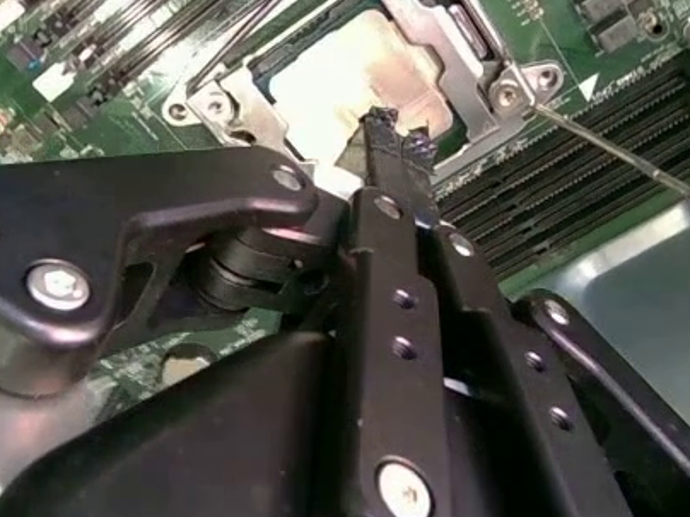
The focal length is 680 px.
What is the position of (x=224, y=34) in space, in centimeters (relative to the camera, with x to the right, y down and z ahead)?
(-3.4, -6.2, 18.4)

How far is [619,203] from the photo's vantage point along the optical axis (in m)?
0.216

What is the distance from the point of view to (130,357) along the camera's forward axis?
255 millimetres

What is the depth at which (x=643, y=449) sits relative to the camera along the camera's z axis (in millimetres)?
103

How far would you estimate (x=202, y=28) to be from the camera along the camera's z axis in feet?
0.601

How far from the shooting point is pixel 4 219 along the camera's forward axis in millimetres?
73

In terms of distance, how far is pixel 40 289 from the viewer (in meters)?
0.068

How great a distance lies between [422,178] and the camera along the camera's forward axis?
0.148 metres

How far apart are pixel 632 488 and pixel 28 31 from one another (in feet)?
0.561

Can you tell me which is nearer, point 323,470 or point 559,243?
point 323,470

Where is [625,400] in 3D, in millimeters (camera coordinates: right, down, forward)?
(43, 22, 106)

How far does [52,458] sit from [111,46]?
0.151 m

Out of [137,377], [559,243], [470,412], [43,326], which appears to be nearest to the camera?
[43,326]

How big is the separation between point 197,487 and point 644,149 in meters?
0.185

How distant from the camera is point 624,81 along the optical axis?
0.195m

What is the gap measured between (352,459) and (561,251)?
178 mm

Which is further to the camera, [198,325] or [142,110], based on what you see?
[142,110]

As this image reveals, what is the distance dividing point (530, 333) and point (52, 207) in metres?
0.069

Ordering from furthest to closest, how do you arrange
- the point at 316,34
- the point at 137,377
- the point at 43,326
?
the point at 137,377
the point at 316,34
the point at 43,326

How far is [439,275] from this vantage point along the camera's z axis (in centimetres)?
11.6

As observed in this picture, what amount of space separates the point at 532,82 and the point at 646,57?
0.033 meters

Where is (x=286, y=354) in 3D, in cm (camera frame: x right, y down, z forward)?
(-0.7, 1.2, 8.4)

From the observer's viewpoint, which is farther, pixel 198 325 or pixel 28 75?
pixel 28 75
